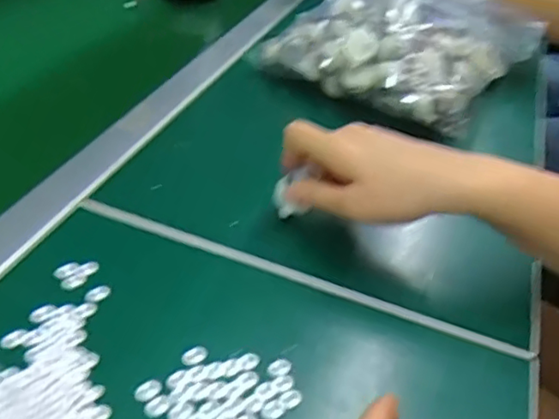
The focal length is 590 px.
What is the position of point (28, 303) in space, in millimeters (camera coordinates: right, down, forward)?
(-163, 61, 384)

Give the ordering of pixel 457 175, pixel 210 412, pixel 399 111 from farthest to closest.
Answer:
pixel 399 111
pixel 457 175
pixel 210 412

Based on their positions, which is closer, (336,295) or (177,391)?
(177,391)

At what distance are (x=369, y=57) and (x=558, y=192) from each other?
25.5cm

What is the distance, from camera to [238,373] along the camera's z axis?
359 mm

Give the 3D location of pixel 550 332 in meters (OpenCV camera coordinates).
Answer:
(0.430, 0.195, 0.962)

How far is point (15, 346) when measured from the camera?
35.5cm

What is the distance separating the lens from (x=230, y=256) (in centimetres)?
43.8

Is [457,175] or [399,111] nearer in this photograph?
[457,175]

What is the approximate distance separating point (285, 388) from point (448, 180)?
168 millimetres

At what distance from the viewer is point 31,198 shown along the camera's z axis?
0.491 meters

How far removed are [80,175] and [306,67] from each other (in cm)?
25.7

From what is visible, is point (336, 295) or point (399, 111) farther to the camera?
point (399, 111)

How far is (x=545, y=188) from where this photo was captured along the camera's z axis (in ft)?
1.282

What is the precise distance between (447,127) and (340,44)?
0.135 meters

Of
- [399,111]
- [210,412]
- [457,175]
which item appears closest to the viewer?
[210,412]

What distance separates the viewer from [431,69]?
1.890ft

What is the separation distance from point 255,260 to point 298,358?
0.287ft

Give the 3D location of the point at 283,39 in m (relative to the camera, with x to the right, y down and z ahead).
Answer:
(0.004, -0.186, 0.646)

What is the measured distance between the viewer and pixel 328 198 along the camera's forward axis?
0.421 meters

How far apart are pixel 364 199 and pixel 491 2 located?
0.397 m

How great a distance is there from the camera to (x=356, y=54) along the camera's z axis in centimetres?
59.1

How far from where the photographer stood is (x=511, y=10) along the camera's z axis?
689mm
